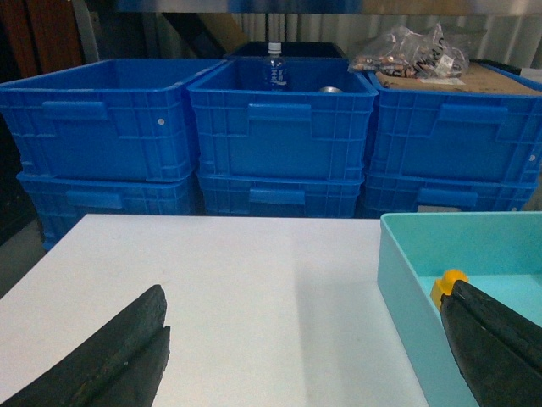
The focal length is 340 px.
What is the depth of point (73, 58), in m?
0.862
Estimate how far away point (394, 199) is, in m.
0.677
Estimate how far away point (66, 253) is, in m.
0.526
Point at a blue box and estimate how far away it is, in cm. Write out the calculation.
Pixel: (301, 133)
Edge pixels: (197, 120), (367, 120)
Span in the image = 367 − 197 = 170 px
True span ≈ 29.0 cm
Distance from the camera = focal length × true span ÷ span in the image = 340 × 29.0 ÷ 170 = 58.0 cm
